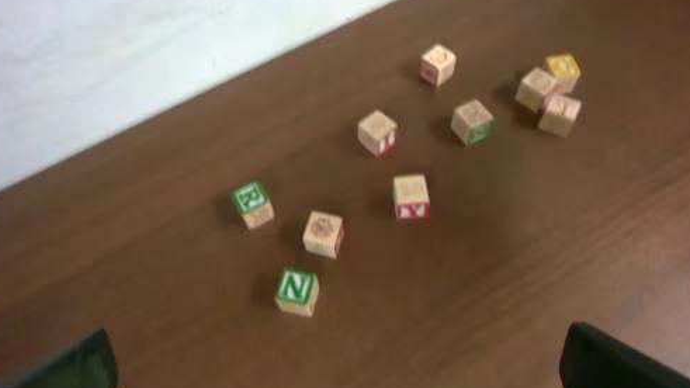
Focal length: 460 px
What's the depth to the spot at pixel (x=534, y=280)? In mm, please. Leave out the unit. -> 419
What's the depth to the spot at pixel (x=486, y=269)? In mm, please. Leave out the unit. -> 428
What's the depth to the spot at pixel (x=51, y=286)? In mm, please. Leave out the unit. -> 446
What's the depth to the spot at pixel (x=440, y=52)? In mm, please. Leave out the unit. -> 538
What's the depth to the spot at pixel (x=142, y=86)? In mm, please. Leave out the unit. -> 521
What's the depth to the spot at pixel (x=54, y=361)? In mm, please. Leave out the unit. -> 76
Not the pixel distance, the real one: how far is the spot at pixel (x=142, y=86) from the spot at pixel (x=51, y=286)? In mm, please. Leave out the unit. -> 235
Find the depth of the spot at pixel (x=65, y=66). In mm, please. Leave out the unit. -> 456
